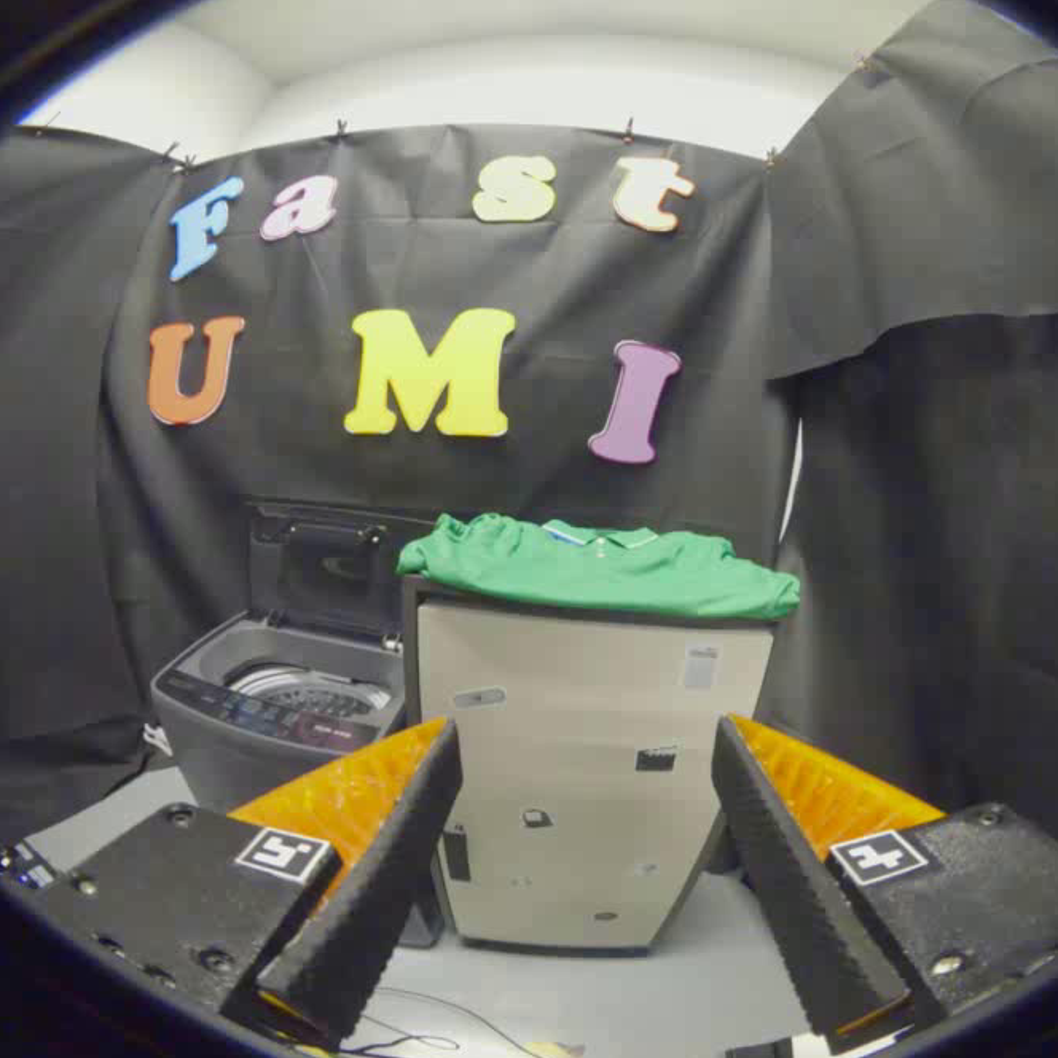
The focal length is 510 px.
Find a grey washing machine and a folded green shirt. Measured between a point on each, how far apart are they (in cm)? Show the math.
Grey washing machine: pixel (279, 711), depth: about 53.3 cm
Folded green shirt: pixel (599, 568), depth: about 56.2 cm
Offset in the image plane: about 47.5 cm
Depth offset = 56.2 - 53.3 = 2.9 cm
Distance = sqrt(offset in the image plane^2 + depth offset^2) = sqrt(47.5^2 + 2.9^2) = 47.6 cm
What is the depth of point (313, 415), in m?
0.992
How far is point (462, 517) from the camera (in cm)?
108.4
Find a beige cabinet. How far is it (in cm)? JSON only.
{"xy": [585, 775], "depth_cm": 52.5}
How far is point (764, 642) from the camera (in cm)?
49.3
